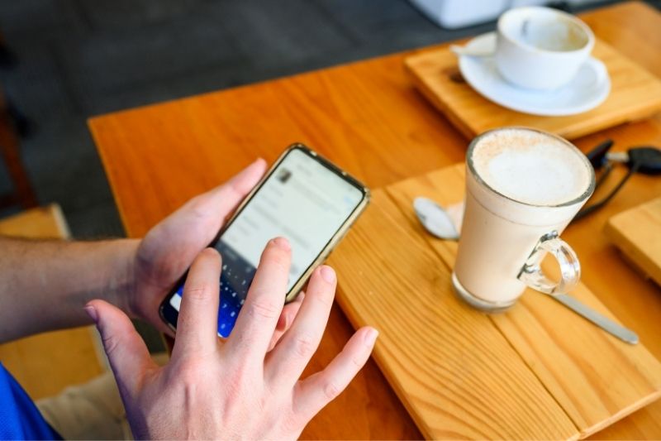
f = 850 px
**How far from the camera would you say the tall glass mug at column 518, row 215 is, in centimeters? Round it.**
The camera is 51 cm from the tall glass mug at column 518, row 215.

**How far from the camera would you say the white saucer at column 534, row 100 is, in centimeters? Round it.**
The camera is 74 cm from the white saucer at column 534, row 100.

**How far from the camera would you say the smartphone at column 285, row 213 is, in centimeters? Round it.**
The camera is 61 cm from the smartphone at column 285, row 213.

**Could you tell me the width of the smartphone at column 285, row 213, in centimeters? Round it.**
I'd put it at 7 cm.

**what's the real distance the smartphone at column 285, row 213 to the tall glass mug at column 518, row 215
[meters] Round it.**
roughly 0.17 m

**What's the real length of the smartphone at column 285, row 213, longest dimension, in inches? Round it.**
around 7 in

